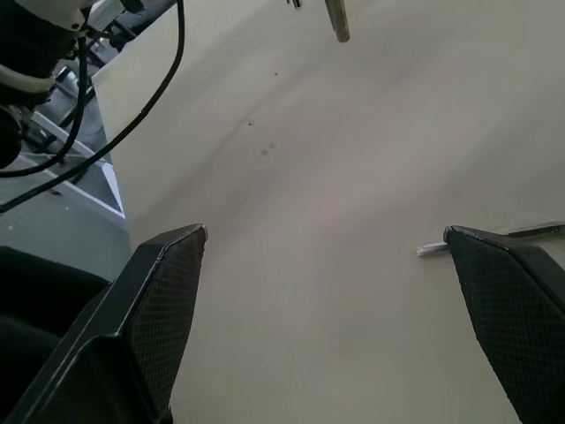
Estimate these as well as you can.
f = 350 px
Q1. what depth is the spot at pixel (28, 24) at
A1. 22.5 centimeters

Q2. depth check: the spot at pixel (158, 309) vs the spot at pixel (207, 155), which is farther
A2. the spot at pixel (207, 155)

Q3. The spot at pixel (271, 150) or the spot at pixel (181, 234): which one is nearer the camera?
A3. the spot at pixel (181, 234)

